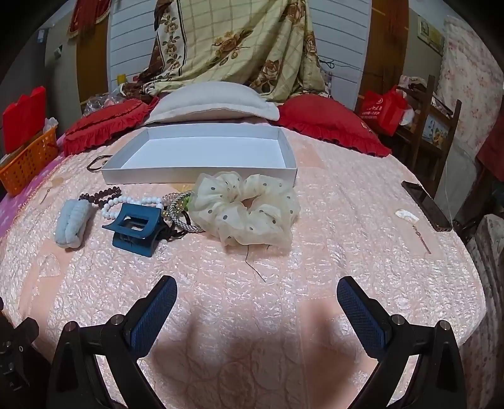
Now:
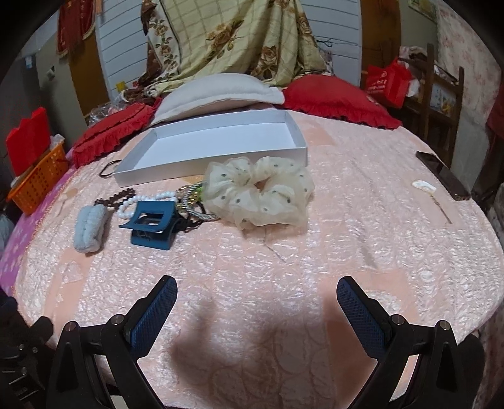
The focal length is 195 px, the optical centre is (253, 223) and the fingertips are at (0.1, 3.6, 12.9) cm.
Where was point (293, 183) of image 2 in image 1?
[280, 204]
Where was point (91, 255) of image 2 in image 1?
[71, 251]
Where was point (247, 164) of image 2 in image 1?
[237, 180]
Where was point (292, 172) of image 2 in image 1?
[280, 192]
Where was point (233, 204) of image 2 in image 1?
[220, 220]
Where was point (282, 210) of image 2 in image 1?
[267, 231]
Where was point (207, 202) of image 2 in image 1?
[193, 214]
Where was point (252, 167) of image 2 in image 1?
[242, 184]
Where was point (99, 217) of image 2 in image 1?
[83, 213]
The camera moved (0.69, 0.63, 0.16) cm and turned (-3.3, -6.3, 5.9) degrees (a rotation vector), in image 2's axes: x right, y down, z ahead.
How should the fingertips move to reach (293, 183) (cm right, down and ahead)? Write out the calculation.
Match in image 1: (280, 204)
Lens distortion: small
Corrected for the turn = (280, 204) rotated by (3.3, 6.3, -5.9) degrees = (300, 188)
Disparity in x = 300 - 293 = 7 px, too small to triangulate
Depth by eye ≈ 20.6 cm
Right of the camera = (x - centre x) × depth / focal length = (293 - 253) × 20.6 / 195 = 4.2 cm
Down from the camera = (y - centre y) × depth / focal length = (183 - 223) × 20.6 / 195 = -4.2 cm
From the fingertips = (right, down, depth) - fingertips = (4.2, -4.2, 20.6) - (0.1, 3.6, 12.9) = (4.1, -7.8, 7.7) cm
Between the fingers? no
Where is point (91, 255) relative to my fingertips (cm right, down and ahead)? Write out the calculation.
Match in image 1: (71, 251)
Lens distortion: too large to triangulate
Depth by eye ≈ 19.7 cm
Right of the camera ≈ -22.4 cm
Down from the camera ≈ 4.4 cm
From the fingertips = (right, down, depth) - fingertips = (-22.4, 4.4, 19.7) - (0.1, 3.6, 12.9) = (-22.5, 0.8, 6.8) cm
Between the fingers? no
